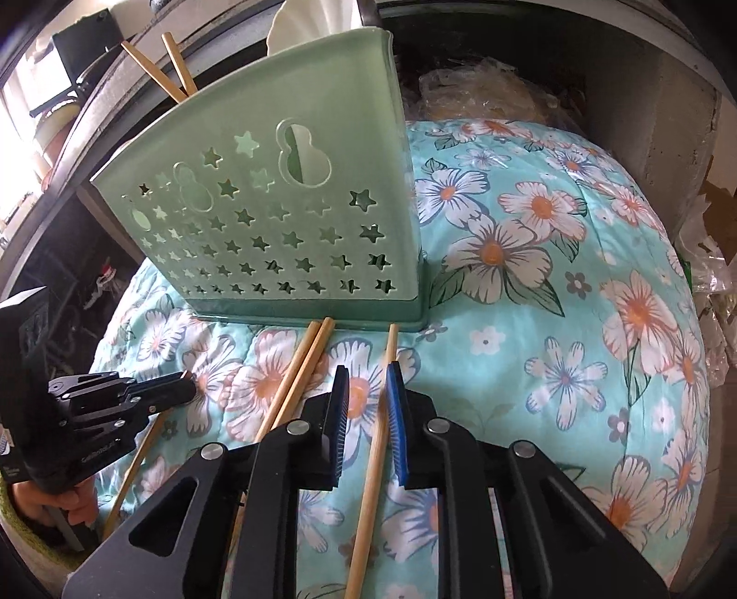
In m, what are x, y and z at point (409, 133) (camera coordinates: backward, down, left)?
(-0.269, -0.189, -0.049)

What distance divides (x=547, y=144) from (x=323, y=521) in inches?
14.50

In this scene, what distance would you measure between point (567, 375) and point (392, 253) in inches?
4.08

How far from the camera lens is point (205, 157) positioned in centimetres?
9.1

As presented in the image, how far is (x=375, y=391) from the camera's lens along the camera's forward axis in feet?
0.444

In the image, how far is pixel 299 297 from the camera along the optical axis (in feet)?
0.517

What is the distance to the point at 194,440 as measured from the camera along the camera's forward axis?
0.148 metres

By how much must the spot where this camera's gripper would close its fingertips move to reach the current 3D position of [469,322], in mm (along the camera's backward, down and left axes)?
(-12, -27, -53)

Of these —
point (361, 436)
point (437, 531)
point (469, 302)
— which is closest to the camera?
point (437, 531)

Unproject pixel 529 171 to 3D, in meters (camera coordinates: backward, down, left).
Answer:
(-0.195, -0.114, -0.141)

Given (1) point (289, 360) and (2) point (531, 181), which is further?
(2) point (531, 181)

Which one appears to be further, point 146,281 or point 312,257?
point 146,281

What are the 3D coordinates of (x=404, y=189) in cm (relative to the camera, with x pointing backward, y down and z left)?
(-9.7, -4.2, -1.4)

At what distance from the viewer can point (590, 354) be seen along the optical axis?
0.109 meters

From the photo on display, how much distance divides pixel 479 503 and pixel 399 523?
0.241 ft

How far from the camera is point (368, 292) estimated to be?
0.471 feet

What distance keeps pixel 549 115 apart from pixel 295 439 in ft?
1.740

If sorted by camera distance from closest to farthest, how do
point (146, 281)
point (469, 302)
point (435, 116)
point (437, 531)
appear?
1. point (437, 531)
2. point (469, 302)
3. point (146, 281)
4. point (435, 116)

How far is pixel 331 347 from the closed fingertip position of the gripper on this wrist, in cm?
3.7

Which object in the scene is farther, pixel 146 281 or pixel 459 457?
pixel 146 281

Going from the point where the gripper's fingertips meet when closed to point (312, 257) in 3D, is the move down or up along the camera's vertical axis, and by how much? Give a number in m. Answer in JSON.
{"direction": "up", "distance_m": 0.059}

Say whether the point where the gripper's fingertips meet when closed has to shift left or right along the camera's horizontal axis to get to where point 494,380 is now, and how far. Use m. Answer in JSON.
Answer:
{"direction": "right", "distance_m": 0.059}

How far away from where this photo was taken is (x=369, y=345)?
0.151m

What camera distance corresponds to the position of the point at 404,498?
104mm

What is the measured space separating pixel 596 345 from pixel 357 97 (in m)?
0.153

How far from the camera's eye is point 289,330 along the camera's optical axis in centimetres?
17.0

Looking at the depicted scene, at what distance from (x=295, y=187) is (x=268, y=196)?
1.4 centimetres
